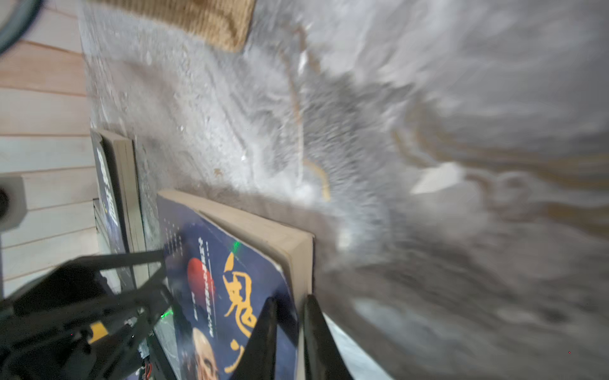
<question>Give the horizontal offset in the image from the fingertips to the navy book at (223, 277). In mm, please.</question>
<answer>39 to the left</answer>
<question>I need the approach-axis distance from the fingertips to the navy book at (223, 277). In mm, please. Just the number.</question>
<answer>20</answer>
